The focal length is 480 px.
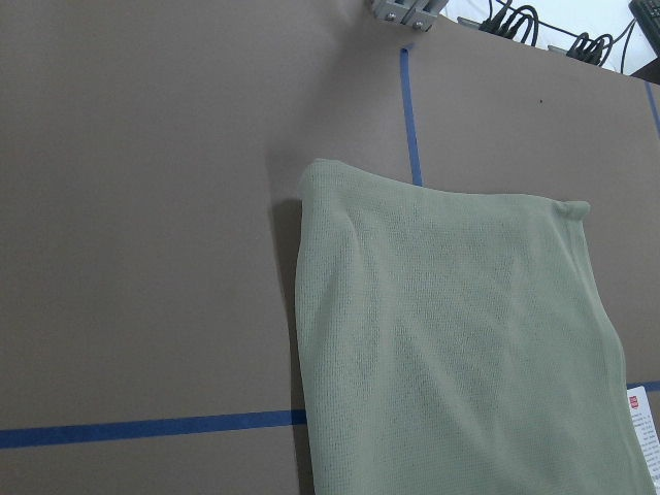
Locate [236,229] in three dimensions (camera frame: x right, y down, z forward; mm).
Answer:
(-71, -16, 361)

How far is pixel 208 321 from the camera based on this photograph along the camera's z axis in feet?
1.091

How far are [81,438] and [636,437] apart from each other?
47.5 cm

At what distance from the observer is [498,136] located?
0.507m

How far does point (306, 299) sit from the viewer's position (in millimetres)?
364

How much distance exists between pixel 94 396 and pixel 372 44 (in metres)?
0.390

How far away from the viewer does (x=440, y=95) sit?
1.610ft

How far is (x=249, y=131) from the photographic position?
39.0 centimetres

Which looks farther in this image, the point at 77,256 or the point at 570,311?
the point at 570,311

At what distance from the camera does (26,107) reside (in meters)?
0.327

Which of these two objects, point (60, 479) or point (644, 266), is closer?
point (60, 479)

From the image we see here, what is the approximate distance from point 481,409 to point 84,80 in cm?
39.9

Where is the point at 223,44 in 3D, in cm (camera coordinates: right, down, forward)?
(-9.0, -17.3, 40.4)

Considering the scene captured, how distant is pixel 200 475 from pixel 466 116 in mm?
408

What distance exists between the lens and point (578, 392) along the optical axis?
0.438 metres

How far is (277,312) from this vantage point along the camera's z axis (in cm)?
35.4

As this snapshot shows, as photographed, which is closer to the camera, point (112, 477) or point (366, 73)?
point (112, 477)

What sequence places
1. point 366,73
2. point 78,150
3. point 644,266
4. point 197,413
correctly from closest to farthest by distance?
point 197,413 < point 78,150 < point 366,73 < point 644,266

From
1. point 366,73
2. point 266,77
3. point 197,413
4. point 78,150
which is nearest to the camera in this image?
point 197,413

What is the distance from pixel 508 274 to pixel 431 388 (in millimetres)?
143

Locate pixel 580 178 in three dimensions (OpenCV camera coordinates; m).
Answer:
(0.281, -0.081, 0.540)

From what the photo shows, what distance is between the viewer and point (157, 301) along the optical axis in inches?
12.71

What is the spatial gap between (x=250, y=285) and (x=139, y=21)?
22.9 cm
